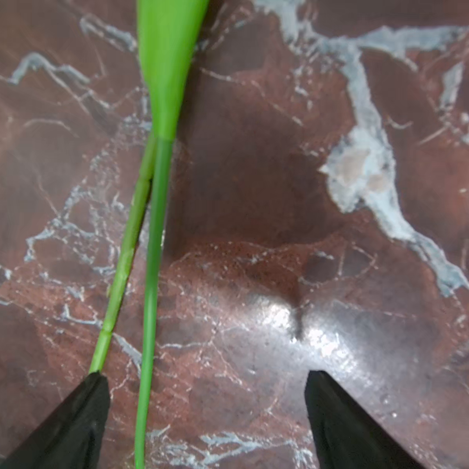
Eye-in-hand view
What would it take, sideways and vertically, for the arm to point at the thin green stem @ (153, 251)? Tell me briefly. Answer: Shift 2.1 cm left and 3.6 cm up.
